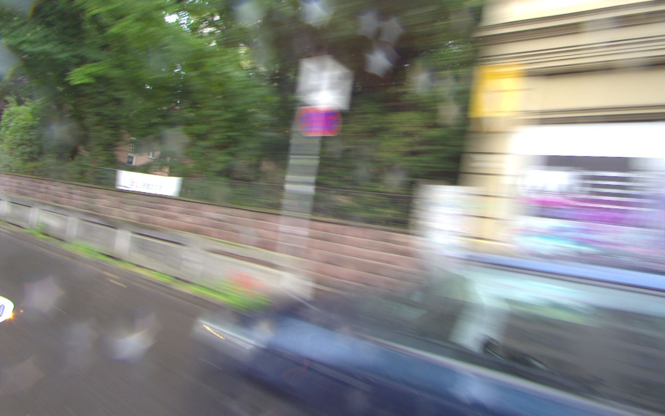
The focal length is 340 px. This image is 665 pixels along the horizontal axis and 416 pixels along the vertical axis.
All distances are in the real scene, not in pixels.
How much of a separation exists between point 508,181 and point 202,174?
7867 mm

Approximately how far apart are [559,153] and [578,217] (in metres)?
0.95

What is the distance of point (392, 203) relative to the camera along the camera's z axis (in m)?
7.01

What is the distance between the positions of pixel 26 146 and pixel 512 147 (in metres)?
20.2

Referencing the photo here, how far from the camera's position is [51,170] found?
14505 millimetres

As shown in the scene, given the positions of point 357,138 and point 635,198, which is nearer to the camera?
point 635,198

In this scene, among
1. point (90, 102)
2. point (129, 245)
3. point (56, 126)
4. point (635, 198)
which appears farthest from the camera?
point (56, 126)

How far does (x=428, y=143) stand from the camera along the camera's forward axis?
6330 millimetres

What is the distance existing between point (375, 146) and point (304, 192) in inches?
73.8

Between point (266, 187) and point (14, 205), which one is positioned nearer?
point (266, 187)

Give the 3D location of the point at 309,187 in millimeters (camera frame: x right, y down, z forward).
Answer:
(-529, -619, 7371)

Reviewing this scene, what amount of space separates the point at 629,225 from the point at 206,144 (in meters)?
9.27

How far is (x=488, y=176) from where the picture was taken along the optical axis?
521cm

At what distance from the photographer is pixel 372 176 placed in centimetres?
682

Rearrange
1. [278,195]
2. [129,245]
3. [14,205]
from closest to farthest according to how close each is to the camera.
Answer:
[129,245]
[278,195]
[14,205]

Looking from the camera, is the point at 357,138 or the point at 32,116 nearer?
the point at 357,138

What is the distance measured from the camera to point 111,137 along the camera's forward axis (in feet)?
39.4

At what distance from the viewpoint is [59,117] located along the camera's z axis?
1473 centimetres

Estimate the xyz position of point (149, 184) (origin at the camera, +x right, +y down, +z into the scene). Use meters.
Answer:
(-5.69, -0.98, 10.54)

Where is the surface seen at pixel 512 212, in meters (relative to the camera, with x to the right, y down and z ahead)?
(2.75, -0.07, 5.26)

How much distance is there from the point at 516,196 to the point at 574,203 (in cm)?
73

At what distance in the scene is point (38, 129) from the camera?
52.9 feet

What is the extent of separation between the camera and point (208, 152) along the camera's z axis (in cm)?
970
